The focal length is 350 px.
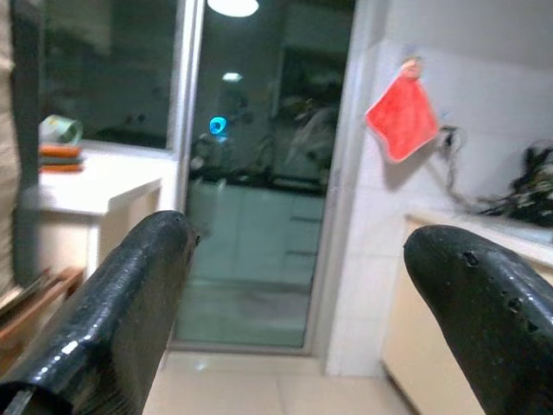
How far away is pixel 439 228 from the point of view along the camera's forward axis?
9.1 centimetres

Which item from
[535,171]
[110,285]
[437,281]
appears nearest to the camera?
[110,285]

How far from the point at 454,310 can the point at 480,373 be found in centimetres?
1.3

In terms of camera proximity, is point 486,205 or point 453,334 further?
point 486,205

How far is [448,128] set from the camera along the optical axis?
41.28 inches

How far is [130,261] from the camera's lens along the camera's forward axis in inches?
2.71

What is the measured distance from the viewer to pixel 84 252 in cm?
69.9

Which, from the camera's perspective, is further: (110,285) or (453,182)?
(453,182)

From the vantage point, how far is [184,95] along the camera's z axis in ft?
3.702

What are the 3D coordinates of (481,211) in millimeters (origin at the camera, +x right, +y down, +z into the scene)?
(642, 23, 1076)

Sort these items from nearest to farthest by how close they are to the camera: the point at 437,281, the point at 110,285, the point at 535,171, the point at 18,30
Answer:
the point at 110,285 < the point at 437,281 < the point at 18,30 < the point at 535,171

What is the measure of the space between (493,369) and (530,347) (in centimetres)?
1.2

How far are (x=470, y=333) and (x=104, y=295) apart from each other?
75mm

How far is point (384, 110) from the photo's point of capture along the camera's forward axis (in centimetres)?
106.2

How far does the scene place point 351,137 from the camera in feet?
3.829

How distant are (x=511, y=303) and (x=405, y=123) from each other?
1061 millimetres

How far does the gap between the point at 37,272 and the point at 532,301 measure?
659mm

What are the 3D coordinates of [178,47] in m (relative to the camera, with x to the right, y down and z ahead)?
(-0.309, -0.498, 1.107)

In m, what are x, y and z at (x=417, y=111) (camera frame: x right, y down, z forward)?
(0.422, -0.275, 1.026)

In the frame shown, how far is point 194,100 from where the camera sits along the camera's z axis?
1186 mm

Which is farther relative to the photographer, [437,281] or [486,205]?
[486,205]

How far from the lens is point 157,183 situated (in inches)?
40.54

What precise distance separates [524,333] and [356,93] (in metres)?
1.173
